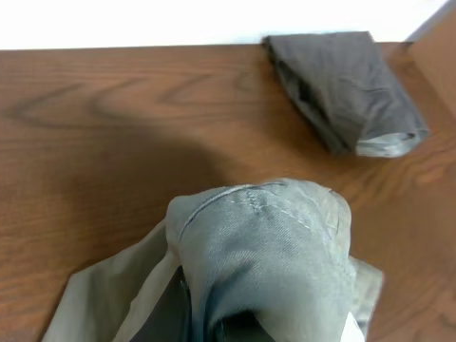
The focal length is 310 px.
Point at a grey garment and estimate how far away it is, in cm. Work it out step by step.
Pixel: (346, 91)
Edge pixels: (309, 34), (388, 157)
Span in pixels = √((388 - 309)² + (157 - 34)²) = 146 px
Real span ≈ 26.3 cm
Distance from the camera = focal length · real span / span in pixels = 310 · 26.3 / 146 = 55.8 cm
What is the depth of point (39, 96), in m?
0.39
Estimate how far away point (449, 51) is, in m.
0.71
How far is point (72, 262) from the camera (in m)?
0.32
